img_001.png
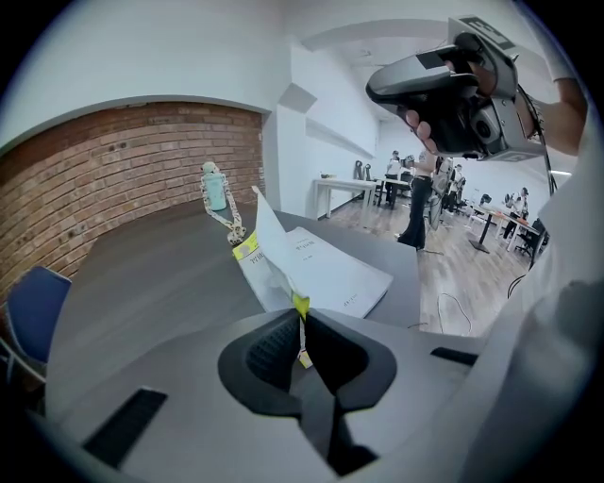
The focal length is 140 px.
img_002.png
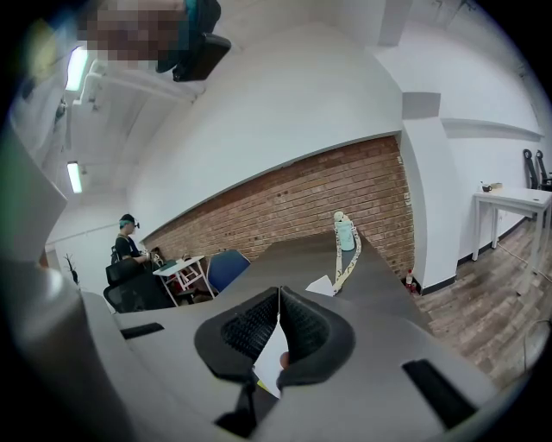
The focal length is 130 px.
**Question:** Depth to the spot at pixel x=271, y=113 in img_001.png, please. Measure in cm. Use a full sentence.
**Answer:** Along the camera's viewing axis, the spot at pixel x=271, y=113 in img_001.png is 109.3 cm out.

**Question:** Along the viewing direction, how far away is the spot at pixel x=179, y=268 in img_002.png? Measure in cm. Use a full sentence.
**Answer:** From where the picture was taken, the spot at pixel x=179, y=268 in img_002.png is about 164.9 cm away.

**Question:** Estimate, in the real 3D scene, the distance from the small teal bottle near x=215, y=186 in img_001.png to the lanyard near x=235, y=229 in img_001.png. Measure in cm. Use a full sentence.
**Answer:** Measured point to point, the small teal bottle near x=215, y=186 in img_001.png and the lanyard near x=235, y=229 in img_001.png are 39.4 cm apart.

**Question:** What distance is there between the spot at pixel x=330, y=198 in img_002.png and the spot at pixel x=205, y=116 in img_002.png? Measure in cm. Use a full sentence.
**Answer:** The vector from the spot at pixel x=330, y=198 in img_002.png to the spot at pixel x=205, y=116 in img_002.png has a length of 181.4 cm.

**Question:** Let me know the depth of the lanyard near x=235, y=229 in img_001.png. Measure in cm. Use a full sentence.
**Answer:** The picture puts the lanyard near x=235, y=229 in img_001.png at a depth of 39.2 cm.

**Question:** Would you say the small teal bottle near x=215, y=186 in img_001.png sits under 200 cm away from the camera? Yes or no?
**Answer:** yes

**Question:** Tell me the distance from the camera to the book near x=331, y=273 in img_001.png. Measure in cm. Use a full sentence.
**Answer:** The distance between the camera and the book near x=331, y=273 in img_001.png comes out to 26.0 cm.

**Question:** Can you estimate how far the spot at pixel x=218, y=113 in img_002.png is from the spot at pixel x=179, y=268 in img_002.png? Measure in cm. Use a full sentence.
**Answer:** The distance of the spot at pixel x=179, y=268 in img_002.png from the spot at pixel x=218, y=113 in img_002.png is about 218.2 cm.

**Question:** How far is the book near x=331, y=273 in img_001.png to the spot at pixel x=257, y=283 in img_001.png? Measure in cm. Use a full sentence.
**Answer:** The book near x=331, y=273 in img_001.png and the spot at pixel x=257, y=283 in img_001.png are 13.7 cm apart.

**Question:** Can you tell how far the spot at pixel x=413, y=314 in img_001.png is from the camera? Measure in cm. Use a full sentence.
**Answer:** The range from the camera to the spot at pixel x=413, y=314 in img_001.png is 18.0 cm.

